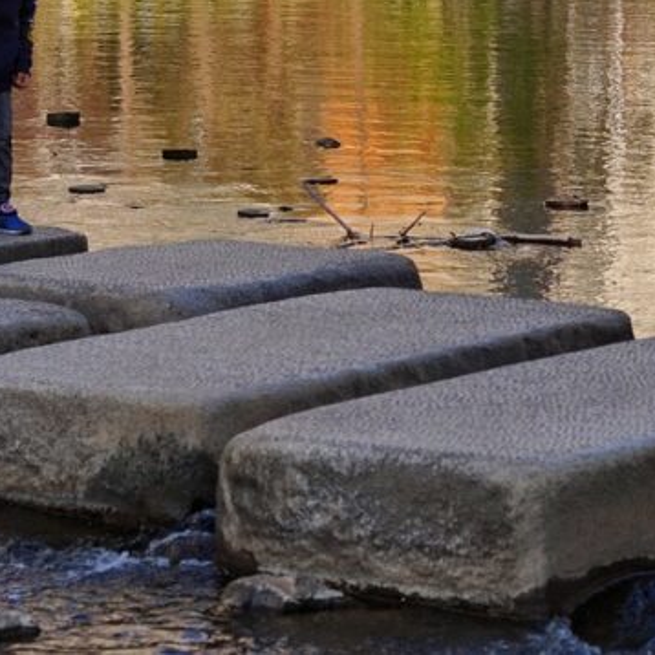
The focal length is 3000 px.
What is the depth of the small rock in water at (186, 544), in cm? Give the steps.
Opposite edges: (146, 550), (217, 546)
Real size ~ 17.2 cm
Size in the image = sqrt((217 - 146)**2 + (550 - 546)**2) = 71 px
Depth = focal length * real size / size in the image = 3000 * 17.2 / 71 = 726.8 cm
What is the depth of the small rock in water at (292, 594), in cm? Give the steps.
Opposite edges: (219, 599), (350, 599)
Real size ~ 29.9 cm
Size in the image = 350 - 219 = 131 px
Depth = focal length * real size / size in the image = 3000 * 29.9 / 131 = 684.7 cm
